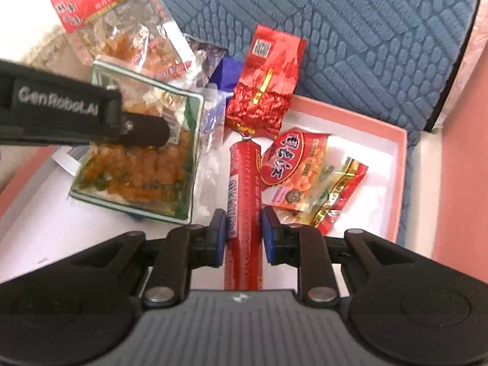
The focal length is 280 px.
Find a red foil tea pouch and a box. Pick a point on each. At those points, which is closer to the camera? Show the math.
Red foil tea pouch: at (263, 85), depth ≈ 23.7 cm
Box: at (400, 179), depth ≈ 18.8 cm
Comparison: 18.8 < 23.7
Answer: box
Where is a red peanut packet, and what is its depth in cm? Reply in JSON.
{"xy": [299, 171], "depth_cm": 20.2}
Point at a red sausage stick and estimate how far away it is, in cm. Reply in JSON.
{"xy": [243, 212], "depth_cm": 13.2}
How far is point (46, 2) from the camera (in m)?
0.206
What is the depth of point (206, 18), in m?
0.243
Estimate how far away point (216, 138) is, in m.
0.229
